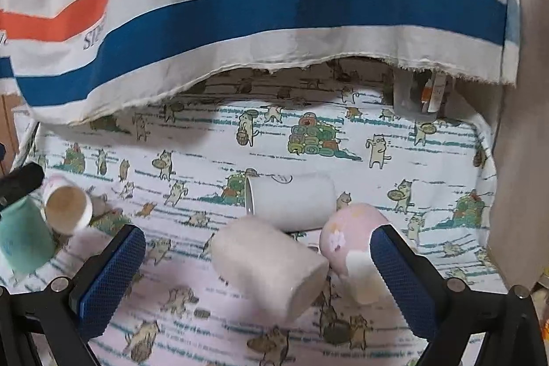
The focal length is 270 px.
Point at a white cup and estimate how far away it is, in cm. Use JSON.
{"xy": [289, 200], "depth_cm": 32.4}
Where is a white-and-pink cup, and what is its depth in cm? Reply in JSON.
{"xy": [68, 203], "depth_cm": 34.8}
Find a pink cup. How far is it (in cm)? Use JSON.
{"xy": [351, 252], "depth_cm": 23.8}
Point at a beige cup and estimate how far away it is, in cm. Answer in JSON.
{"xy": [269, 267], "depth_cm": 21.9}
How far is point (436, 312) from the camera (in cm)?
5.4
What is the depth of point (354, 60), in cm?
48.2
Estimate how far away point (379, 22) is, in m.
0.33
